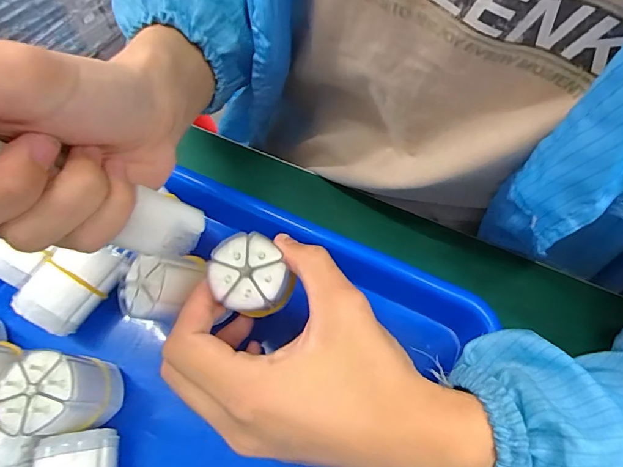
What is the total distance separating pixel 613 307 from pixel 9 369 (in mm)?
353

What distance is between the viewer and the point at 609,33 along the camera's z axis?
0.15 meters

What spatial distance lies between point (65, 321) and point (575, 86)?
29.4cm

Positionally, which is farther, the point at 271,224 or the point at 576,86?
the point at 271,224

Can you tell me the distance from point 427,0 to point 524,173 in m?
0.09

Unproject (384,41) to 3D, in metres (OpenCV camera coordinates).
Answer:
(0.037, -0.096, 0.206)

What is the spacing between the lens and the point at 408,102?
228mm

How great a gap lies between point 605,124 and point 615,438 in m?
0.12

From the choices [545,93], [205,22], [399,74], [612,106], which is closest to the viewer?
[612,106]

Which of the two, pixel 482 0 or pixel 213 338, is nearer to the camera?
pixel 482 0

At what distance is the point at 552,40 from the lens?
161 mm

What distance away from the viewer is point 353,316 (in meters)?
0.19

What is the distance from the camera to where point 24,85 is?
13.9cm

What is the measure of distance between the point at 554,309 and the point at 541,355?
0.330 feet

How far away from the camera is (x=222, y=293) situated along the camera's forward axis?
0.21m

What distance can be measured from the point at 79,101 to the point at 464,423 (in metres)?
0.20

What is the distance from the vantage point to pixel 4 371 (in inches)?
8.38

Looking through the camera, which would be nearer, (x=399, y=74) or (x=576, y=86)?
(x=576, y=86)

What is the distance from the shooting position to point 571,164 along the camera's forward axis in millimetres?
158

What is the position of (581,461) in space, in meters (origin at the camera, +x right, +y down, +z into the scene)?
(0.105, 0.089, 0.156)

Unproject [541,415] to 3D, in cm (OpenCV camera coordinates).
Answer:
(9.7, 7.6, 16.8)

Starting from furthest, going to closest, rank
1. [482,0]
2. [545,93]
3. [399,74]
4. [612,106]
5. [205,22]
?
[205,22]
[399,74]
[545,93]
[482,0]
[612,106]

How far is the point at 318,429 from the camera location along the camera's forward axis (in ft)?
0.58
